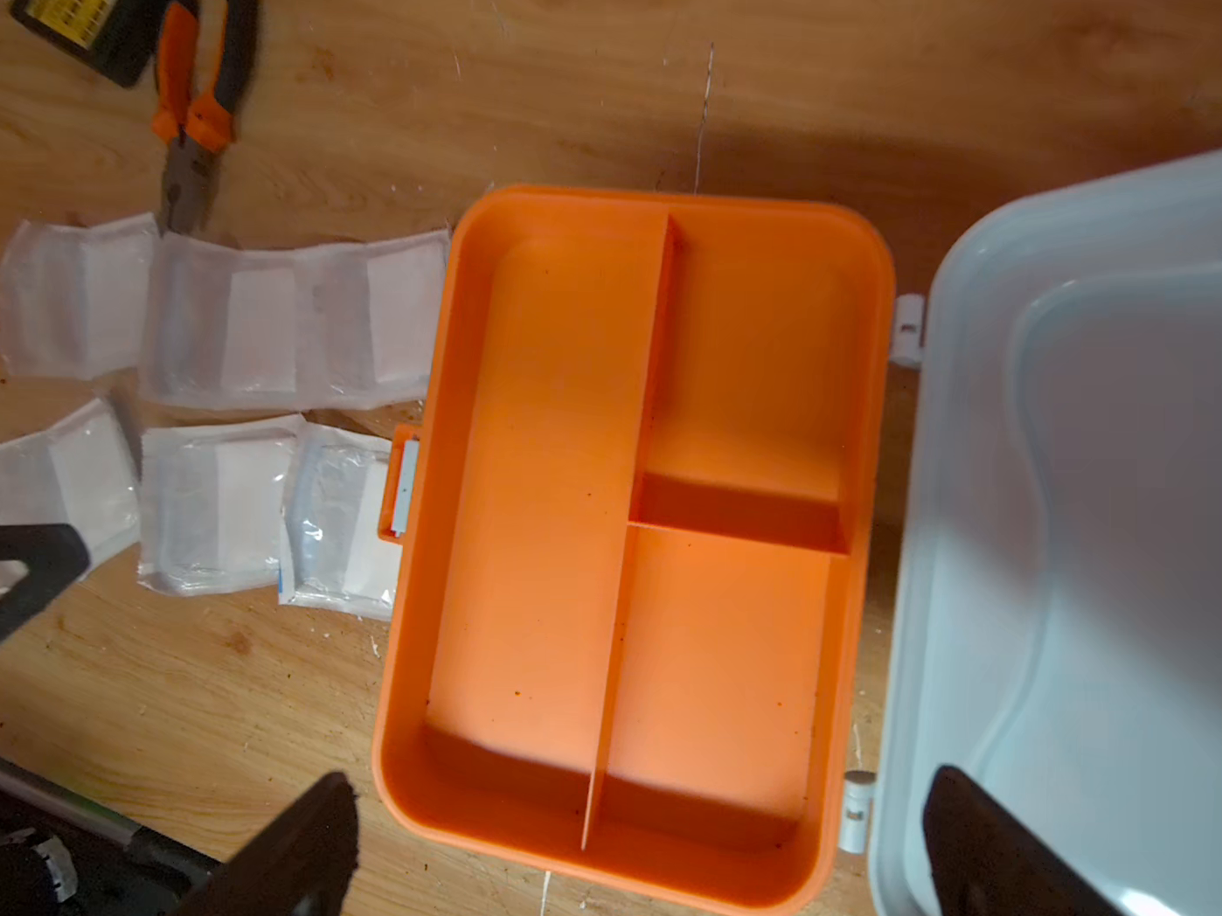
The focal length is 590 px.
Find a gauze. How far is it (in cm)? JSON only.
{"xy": [223, 502], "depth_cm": 36.1}
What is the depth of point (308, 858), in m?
0.082
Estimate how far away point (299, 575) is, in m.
0.344
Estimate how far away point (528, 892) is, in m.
0.323
